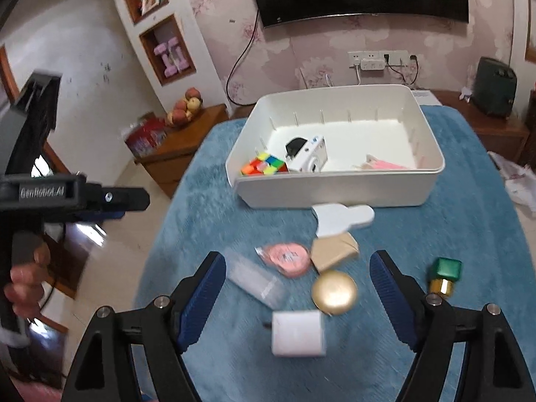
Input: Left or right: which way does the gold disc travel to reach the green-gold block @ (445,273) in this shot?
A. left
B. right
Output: B
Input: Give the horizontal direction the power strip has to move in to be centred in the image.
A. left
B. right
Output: A
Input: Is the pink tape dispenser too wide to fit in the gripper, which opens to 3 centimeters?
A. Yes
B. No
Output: A
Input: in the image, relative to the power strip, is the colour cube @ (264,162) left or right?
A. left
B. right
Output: A
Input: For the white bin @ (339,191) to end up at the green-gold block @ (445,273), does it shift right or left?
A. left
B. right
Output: B
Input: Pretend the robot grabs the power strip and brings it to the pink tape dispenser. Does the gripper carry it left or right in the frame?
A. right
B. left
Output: B
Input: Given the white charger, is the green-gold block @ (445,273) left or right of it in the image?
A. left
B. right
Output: B
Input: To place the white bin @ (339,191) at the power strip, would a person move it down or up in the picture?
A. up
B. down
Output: A
